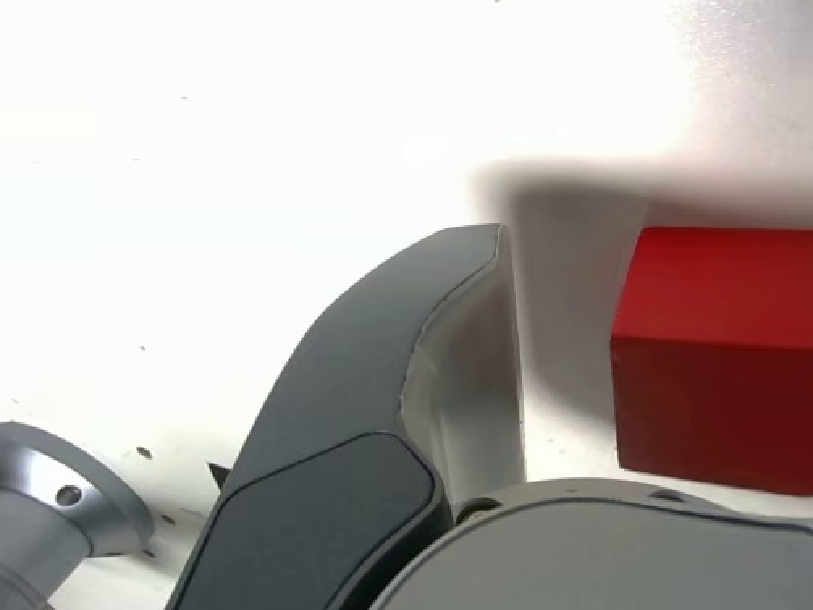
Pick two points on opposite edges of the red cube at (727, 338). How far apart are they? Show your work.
Actual size ~ 5.3 cm
Edge pixels: (725, 485), (730, 231)
Apparent size = sqrt((730 - 725)**2 + (485 - 231)**2) = 254 px
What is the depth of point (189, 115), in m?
0.170
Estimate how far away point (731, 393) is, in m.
0.109
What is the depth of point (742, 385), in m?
0.107
